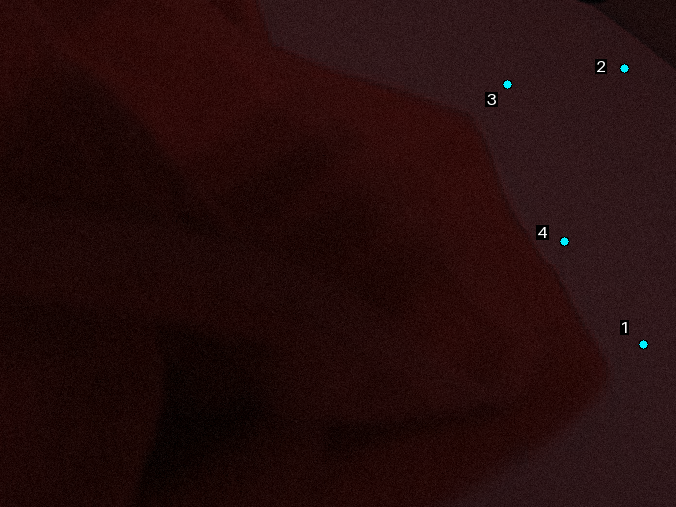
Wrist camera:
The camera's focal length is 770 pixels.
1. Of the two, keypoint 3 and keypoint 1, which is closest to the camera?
Keypoint 1.
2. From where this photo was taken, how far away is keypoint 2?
~571 mm.
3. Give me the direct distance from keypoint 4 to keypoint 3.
~128 mm.
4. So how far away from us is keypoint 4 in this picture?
~369 mm.
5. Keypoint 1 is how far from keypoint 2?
~296 mm.
